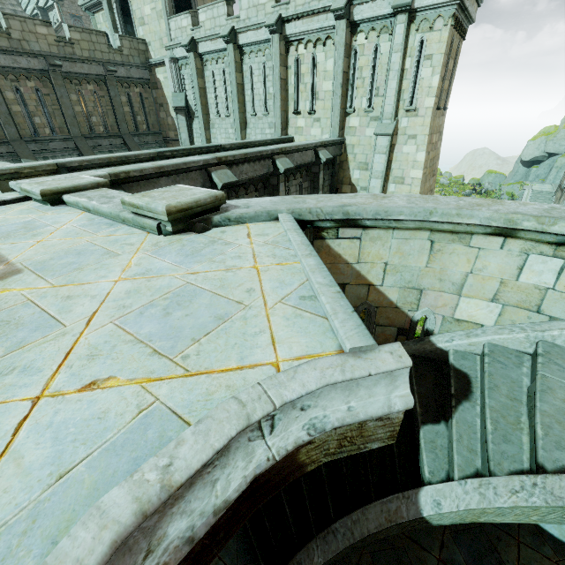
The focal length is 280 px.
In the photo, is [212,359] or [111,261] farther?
[111,261]

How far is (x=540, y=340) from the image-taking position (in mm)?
3557

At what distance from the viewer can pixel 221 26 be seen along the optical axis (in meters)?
16.1

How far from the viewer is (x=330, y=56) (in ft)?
45.1

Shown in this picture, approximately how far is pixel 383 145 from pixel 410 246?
11.5m

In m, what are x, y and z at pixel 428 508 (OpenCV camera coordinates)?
(1.39, 2.16, 2.70)

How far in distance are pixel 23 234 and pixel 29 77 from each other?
19.8 metres

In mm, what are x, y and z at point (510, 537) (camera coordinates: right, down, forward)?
(3525, 3934, 4363)

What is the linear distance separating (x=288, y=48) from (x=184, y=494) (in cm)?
1880

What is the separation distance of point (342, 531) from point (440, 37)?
15905 mm

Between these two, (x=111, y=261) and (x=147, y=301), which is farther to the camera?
(x=111, y=261)

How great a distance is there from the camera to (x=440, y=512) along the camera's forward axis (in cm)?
259

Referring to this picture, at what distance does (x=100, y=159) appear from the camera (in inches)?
351

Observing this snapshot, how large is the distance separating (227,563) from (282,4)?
2018 centimetres

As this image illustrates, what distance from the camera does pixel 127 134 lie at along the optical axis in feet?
67.3

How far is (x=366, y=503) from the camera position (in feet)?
11.5

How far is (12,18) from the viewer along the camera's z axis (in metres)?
14.7

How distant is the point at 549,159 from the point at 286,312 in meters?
49.2

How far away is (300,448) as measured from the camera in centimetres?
150

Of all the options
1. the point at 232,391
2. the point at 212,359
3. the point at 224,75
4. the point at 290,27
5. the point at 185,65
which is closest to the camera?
the point at 232,391

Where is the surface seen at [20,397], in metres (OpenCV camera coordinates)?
(-1.34, 0.59, 1.45)

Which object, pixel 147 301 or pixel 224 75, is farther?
pixel 224 75

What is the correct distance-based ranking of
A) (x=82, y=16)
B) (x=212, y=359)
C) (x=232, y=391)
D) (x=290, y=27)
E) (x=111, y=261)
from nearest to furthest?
1. (x=232, y=391)
2. (x=212, y=359)
3. (x=111, y=261)
4. (x=290, y=27)
5. (x=82, y=16)
